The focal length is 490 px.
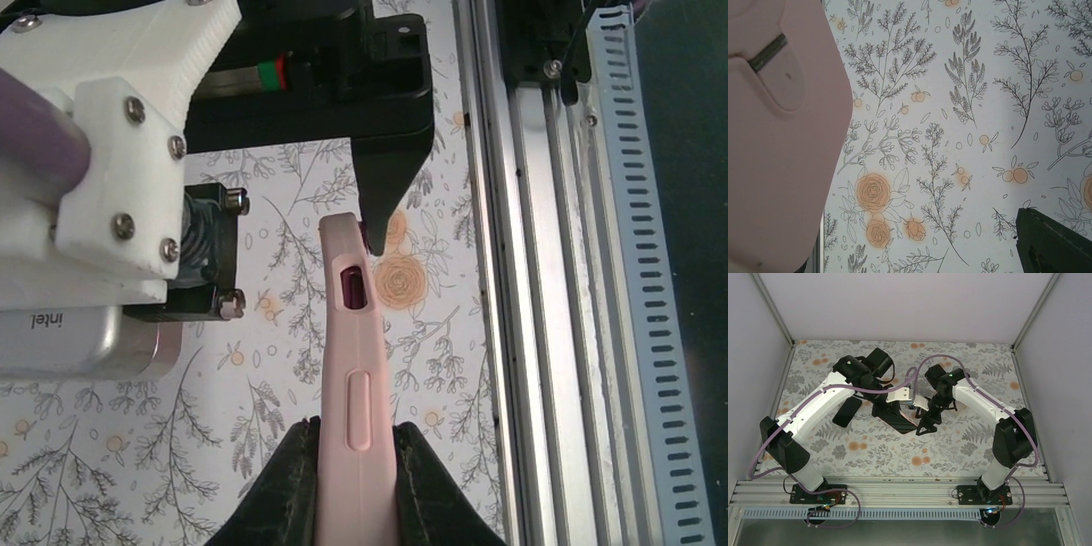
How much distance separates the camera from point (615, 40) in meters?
0.413

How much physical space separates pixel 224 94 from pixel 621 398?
0.354 meters

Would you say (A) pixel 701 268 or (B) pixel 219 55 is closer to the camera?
(B) pixel 219 55

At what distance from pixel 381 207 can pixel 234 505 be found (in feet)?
0.790

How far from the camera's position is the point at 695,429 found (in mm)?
365

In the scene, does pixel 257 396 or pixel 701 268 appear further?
pixel 701 268

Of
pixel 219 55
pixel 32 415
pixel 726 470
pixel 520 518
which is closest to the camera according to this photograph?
pixel 219 55

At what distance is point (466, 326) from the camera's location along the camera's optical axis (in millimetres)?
351

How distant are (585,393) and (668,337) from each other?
0.080m

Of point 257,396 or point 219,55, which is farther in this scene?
point 257,396

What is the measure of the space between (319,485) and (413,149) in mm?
82

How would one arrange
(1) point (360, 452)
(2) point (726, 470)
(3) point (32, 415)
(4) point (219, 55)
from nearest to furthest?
(1) point (360, 452) → (4) point (219, 55) → (3) point (32, 415) → (2) point (726, 470)

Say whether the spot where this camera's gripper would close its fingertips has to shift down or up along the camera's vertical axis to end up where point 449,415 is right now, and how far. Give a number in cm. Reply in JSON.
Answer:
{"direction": "down", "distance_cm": 6.3}

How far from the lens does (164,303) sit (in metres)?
0.081

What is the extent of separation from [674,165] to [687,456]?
0.732 ft

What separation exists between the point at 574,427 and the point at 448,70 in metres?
0.280

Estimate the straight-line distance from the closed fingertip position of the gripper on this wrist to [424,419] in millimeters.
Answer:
251

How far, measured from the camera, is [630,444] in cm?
35.4

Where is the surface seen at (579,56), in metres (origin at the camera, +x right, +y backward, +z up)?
(0.170, -0.392, 0.171)

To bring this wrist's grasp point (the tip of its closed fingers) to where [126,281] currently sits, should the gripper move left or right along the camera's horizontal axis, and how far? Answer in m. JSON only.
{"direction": "left", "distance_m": 0.032}

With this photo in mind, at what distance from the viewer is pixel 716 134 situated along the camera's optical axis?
41.5 centimetres

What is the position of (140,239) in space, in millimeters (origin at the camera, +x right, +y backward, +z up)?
(-30, -65, 5)

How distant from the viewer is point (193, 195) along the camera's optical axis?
8.7cm

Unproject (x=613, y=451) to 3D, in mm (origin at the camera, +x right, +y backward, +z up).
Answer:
(175, -351, -125)

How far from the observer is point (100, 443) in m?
0.293

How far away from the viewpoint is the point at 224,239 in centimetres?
8.7

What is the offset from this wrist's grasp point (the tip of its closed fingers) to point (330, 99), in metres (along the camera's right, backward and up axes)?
(-0.006, -0.015, 0.073)
